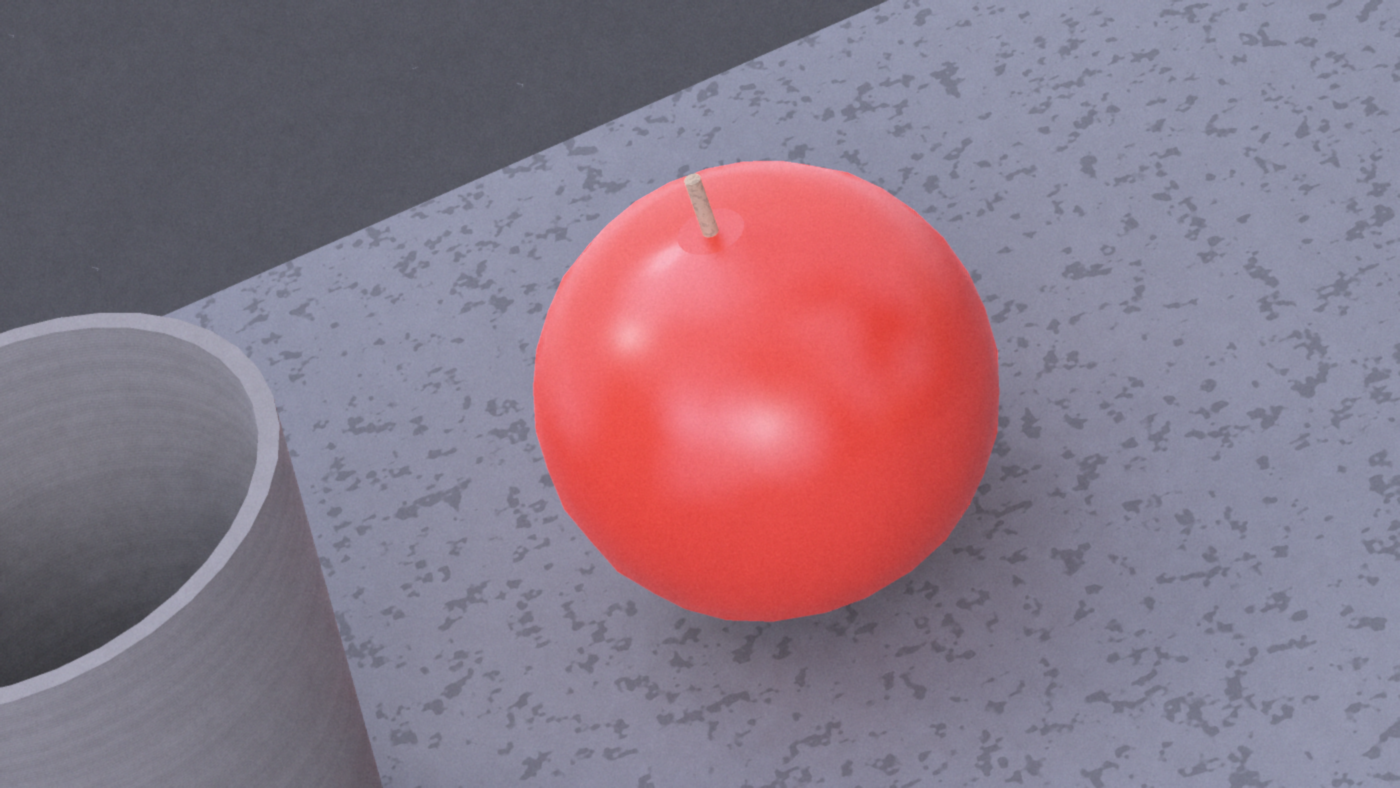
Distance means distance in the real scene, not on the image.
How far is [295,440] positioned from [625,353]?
0.381 ft

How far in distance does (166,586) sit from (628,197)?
0.466ft

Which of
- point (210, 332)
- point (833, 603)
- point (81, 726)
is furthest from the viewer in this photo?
point (833, 603)

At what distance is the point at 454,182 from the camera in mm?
2281

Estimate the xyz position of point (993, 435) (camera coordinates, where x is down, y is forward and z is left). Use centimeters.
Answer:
(0.6, 58.5, -4.4)

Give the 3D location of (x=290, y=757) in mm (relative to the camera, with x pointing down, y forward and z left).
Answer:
(50, 535, 56)

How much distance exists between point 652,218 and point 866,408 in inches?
1.81

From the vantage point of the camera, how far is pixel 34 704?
501 mm

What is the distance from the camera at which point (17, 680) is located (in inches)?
22.72

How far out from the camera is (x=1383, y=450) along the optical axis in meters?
0.593

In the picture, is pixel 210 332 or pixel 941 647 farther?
pixel 941 647

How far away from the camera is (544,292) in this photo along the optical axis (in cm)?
67.4

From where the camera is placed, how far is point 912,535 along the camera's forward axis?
57.2 centimetres

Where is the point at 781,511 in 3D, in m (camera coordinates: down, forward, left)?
(0.017, 0.560, -0.012)

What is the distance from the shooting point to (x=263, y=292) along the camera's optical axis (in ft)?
2.281

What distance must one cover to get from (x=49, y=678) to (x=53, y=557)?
75 millimetres

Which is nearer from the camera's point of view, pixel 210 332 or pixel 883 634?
pixel 210 332

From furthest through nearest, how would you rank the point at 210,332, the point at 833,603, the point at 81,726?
1. the point at 833,603
2. the point at 210,332
3. the point at 81,726

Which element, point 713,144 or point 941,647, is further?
point 713,144

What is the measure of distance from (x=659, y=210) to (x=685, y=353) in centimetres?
2.9

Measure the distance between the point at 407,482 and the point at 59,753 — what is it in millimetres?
147

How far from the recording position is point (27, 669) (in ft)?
1.896

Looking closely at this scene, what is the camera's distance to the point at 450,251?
2.262 feet
